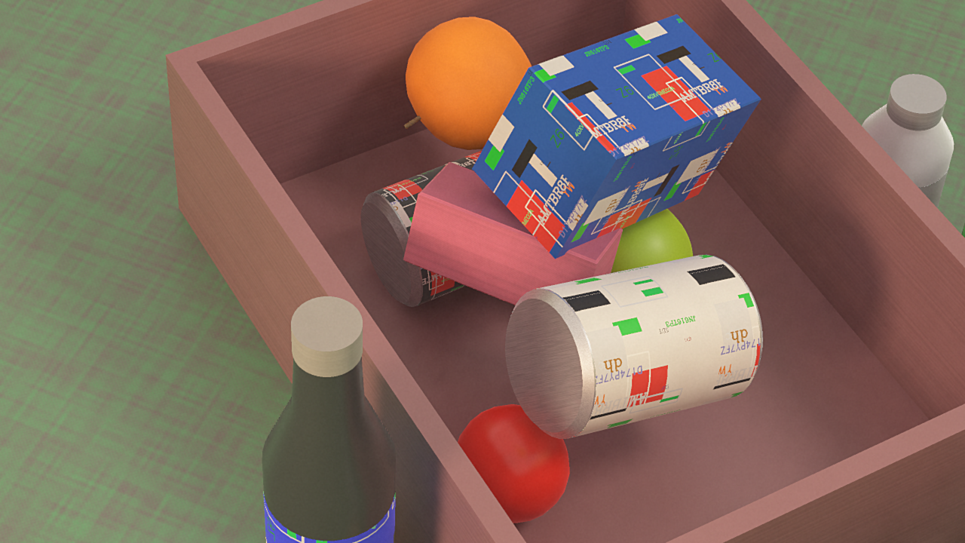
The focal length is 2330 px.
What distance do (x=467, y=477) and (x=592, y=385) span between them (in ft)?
0.27

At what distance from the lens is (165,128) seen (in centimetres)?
136.6

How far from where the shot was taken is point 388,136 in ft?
4.45

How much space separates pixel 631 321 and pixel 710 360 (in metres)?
0.05

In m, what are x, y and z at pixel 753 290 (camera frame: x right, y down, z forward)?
(0.151, 0.011, 1.298)

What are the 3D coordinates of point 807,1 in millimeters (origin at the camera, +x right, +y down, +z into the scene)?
(203, -169, 1461)

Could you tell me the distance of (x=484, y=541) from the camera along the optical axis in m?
1.05

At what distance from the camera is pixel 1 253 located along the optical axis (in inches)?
51.08

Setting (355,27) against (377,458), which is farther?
(355,27)

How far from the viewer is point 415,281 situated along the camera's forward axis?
1241mm

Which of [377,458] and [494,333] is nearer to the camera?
[377,458]

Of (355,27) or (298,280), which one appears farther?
(355,27)

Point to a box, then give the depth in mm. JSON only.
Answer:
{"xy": [614, 133], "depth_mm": 1124}

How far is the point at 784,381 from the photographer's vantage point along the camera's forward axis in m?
1.26

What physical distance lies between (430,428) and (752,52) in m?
0.32

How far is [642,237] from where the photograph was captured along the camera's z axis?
1.23 m

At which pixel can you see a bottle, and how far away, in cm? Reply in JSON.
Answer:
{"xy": [329, 440], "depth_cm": 100.6}

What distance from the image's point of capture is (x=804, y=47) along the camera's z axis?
1.43 meters

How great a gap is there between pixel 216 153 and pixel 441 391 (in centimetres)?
17.3
